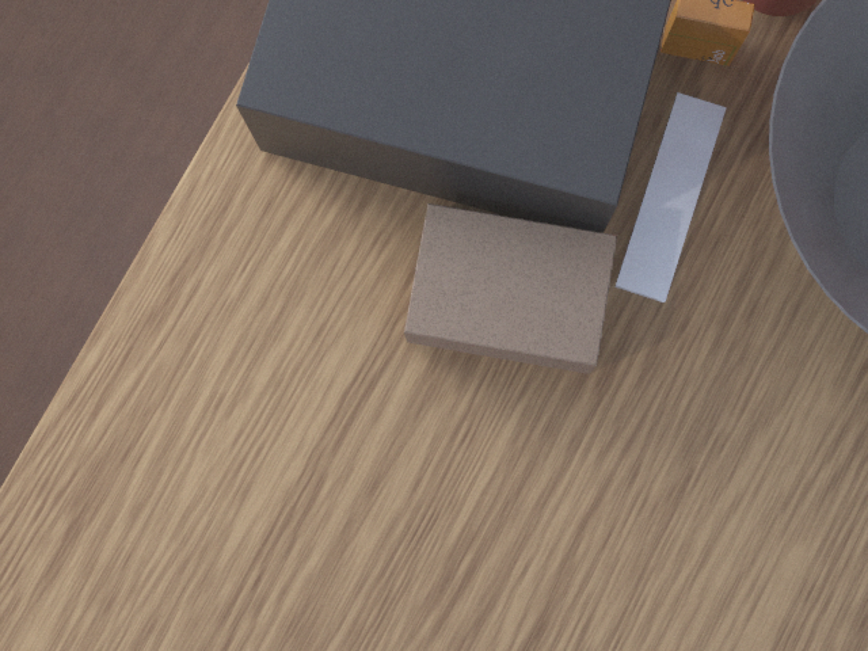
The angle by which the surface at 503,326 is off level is 0 degrees.
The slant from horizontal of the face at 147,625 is 0 degrees.
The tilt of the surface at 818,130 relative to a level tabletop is 58 degrees.
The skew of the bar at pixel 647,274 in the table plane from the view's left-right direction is 71 degrees.
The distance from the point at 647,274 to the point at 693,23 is 137 mm.
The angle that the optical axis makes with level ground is 81 degrees.
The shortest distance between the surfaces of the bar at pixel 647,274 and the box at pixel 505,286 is 7 mm.
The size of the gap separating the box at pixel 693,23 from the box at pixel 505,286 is 120 mm.
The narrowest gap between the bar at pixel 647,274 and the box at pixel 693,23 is 23 mm.
